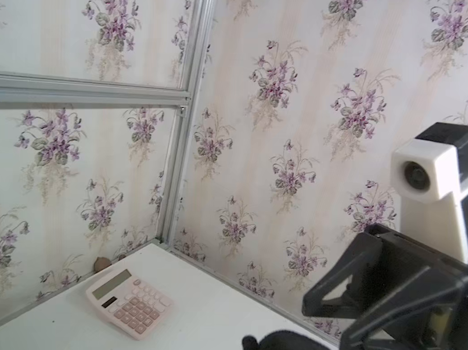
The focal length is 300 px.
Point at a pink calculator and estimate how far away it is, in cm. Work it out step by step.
Pixel: (132, 305)
Endpoints: (96, 280), (158, 322)
Span in pixels = sqrt((158 - 96)^2 + (322 - 280)^2) = 75 px
True span: about 15.2 cm
Depth = focal length * true span / span in pixels = 300 * 15.2 / 75 = 60.8 cm
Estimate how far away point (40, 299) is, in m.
0.61
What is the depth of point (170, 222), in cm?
92.3
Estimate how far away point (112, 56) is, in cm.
57.7
